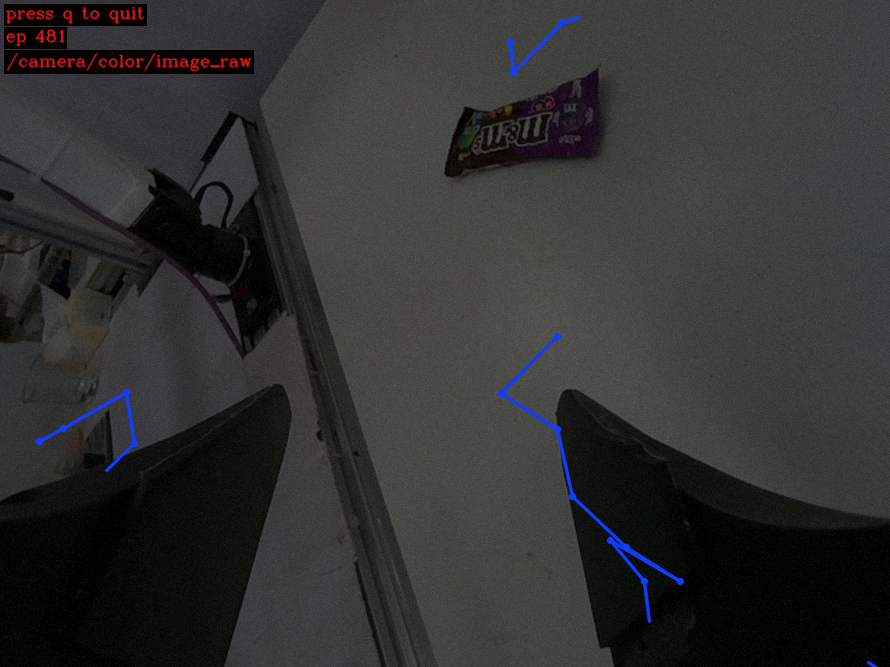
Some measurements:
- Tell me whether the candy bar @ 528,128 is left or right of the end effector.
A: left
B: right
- B
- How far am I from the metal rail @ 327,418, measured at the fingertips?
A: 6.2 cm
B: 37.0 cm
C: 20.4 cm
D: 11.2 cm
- B
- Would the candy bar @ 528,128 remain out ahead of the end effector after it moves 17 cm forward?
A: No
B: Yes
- B
